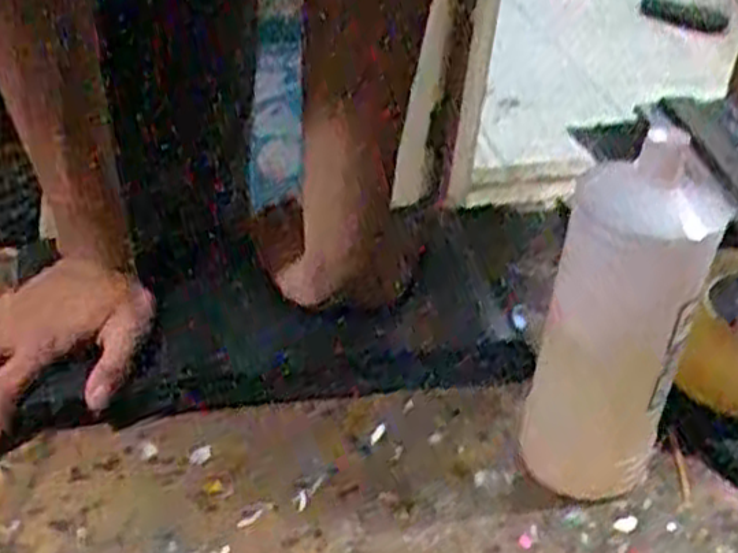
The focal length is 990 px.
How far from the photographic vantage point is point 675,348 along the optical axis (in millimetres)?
567

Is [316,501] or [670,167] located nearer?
[670,167]

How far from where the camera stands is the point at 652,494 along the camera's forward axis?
24.62 inches

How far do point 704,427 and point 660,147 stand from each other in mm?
216

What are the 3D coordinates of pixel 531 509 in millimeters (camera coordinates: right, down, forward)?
(101, 145, 618)

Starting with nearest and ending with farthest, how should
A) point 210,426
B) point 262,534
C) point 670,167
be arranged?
point 670,167
point 262,534
point 210,426

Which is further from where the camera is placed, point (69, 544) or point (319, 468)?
point (319, 468)

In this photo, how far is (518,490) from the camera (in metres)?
0.63

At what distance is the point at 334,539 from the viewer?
0.59 m

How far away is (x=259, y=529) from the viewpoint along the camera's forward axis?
1.948ft

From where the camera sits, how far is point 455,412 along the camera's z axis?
67.8cm

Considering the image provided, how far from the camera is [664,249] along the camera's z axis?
0.53 metres

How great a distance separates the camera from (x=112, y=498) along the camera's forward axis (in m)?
0.60

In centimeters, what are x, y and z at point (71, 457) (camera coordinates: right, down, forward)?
(-18.5, 11.3, 61.7)

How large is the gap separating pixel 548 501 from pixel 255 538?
185 millimetres

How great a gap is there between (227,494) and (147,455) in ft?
0.20

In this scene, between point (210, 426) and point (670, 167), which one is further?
point (210, 426)

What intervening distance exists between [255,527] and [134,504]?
7.4 centimetres

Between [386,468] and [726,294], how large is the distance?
0.933 ft

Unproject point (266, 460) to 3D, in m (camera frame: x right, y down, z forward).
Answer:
(-0.065, 0.117, 0.628)

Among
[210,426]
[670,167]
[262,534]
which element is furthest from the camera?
[210,426]

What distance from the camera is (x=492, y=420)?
2.210ft

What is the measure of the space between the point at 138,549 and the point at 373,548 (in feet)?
0.45
